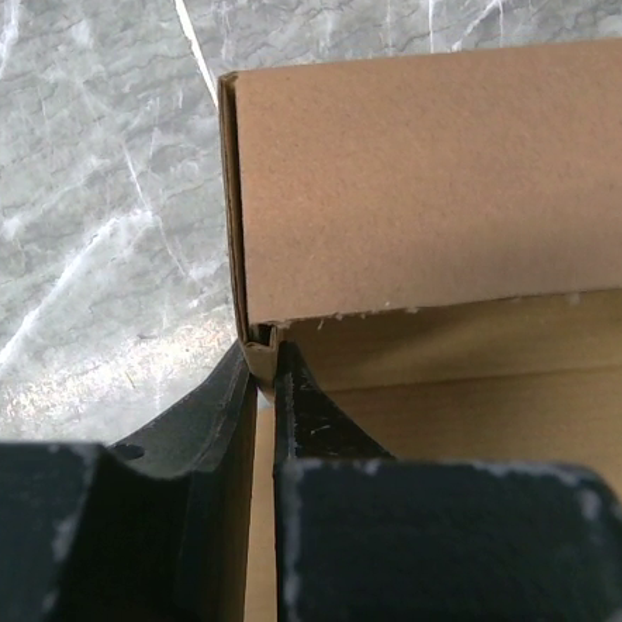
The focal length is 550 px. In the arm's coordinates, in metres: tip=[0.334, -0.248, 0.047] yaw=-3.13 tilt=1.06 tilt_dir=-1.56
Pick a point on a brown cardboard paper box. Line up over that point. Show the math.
Brown cardboard paper box: at (493, 238)
Where the gripper would land: (270, 353)
Gap right in the image ≈ 0.039 m
Gap up in the image ≈ 0.015 m
Image right, in the arm's axes = (cos(yaw), sin(yaw)) = (cos(-3.13), sin(-3.13)) = (-1.000, -0.012)
Image up, in the arm's axes = (-sin(yaw), cos(yaw)) = (0.012, -1.000)
Move = gap right × image right + gap up × image up = 0.039 × (-1.000, -0.012) + 0.015 × (0.012, -1.000) = (-0.039, -0.015) m
Goal = tip + move = (0.334, -0.248) + (-0.039, -0.015) = (0.295, -0.263) m
Length of the move = √((-0.039)² + (-0.015)²) = 0.042 m
Lined up before the move (within 0.02 m)? 0.042 ≥ 0.02, so no
